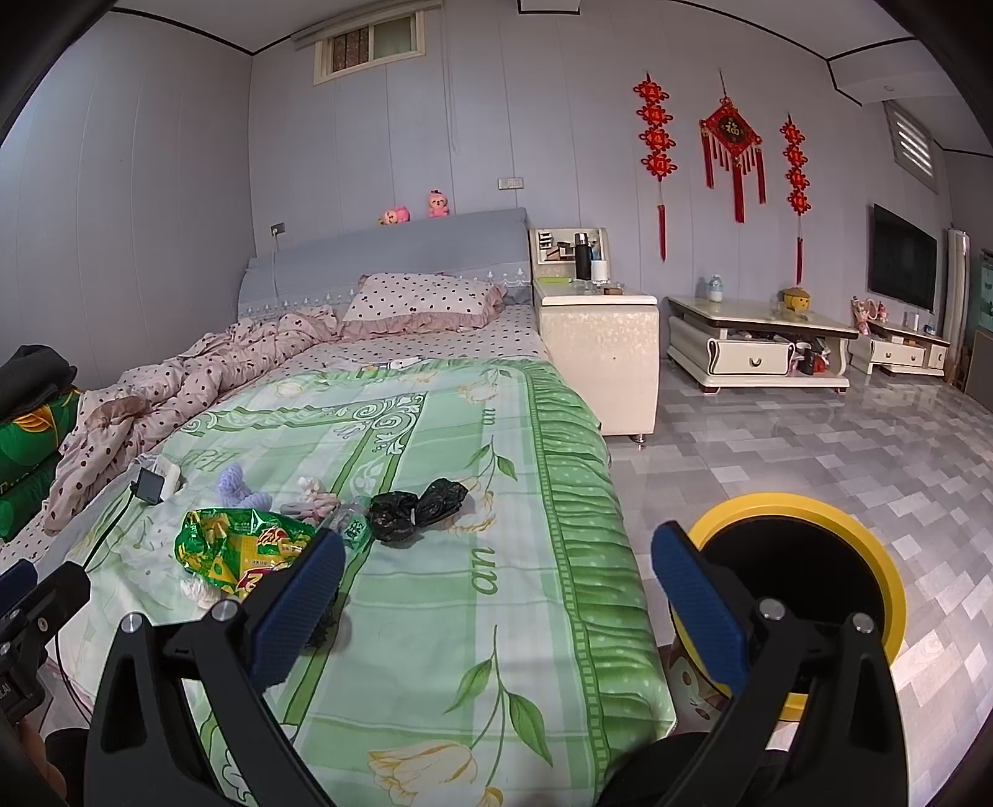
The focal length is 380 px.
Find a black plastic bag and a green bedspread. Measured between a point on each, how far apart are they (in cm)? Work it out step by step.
Black plastic bag: pixel (398, 514), depth: about 41.0 cm
Green bedspread: pixel (491, 668), depth: about 24.9 cm
Gap across the image: about 13.6 cm
Depth gap = 41.0 - 24.9 = 16.1 cm
Distance = sqrt(gap across the image^2 + depth gap^2) = sqrt(13.6^2 + 16.1^2) = 21.1 cm
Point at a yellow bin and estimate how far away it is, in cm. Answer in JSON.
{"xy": [791, 547], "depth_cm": 33.4}
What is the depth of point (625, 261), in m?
2.244
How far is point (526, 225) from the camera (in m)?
2.028
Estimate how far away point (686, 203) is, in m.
2.009
